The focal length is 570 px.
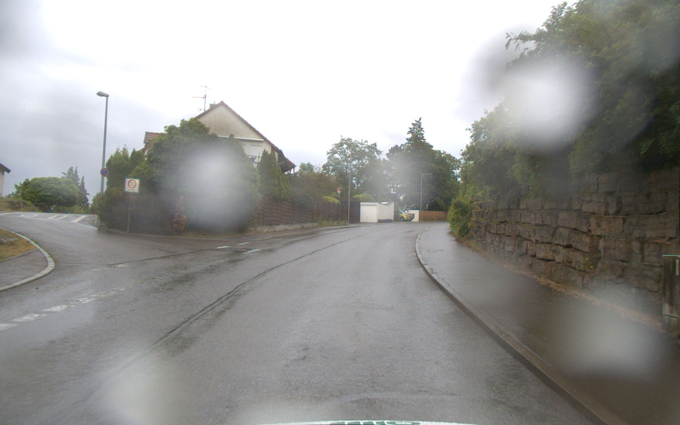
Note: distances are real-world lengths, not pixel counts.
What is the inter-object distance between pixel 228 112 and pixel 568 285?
32739 mm

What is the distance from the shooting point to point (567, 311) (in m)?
8.63

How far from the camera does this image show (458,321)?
331 inches

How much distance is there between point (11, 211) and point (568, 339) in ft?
112

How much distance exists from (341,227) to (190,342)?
43958 mm

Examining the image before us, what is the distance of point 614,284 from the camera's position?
9608mm

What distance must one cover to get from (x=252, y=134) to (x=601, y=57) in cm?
3520

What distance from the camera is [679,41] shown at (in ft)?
22.2

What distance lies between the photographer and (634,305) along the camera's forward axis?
27.5 feet

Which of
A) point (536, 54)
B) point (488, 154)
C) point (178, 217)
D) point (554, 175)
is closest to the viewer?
point (536, 54)

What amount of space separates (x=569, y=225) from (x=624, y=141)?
2.88m

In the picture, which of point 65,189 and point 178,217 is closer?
point 178,217

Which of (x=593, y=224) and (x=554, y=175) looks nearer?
(x=593, y=224)

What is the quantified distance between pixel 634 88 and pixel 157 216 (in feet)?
74.1

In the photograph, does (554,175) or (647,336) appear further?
(554,175)

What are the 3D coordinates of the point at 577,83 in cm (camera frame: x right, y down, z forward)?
(372, -192, 917)

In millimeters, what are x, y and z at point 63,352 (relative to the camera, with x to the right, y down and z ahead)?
(-2980, 1445, 6033)

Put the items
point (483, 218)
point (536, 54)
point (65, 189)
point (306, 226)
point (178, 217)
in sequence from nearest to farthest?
point (536, 54)
point (483, 218)
point (178, 217)
point (306, 226)
point (65, 189)

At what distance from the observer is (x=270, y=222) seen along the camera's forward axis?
1406 inches

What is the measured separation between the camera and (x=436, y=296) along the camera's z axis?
1073 cm

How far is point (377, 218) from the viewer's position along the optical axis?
76203 millimetres

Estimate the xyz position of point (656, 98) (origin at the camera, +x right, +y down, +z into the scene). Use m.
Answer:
(3.98, -1.35, 7.32)

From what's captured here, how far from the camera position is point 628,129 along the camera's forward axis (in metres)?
9.08
